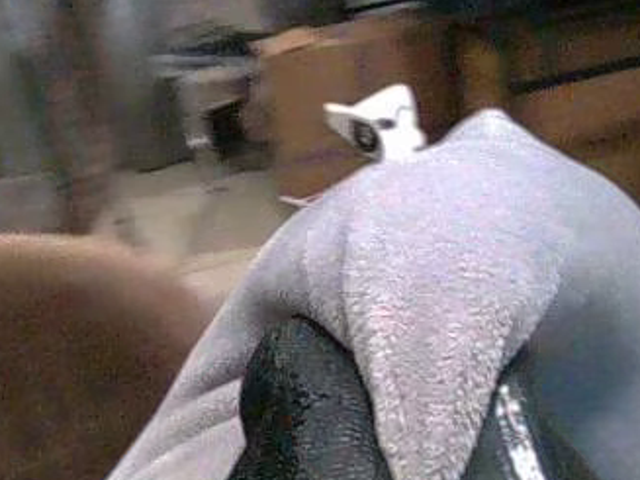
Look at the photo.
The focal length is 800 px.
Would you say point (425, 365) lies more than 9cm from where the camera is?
No.
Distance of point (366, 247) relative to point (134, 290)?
75.6cm.
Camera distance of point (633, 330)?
10.6cm.
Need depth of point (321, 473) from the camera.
6.3cm.
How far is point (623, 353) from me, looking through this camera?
10.4cm.
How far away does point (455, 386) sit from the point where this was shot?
6.8cm.
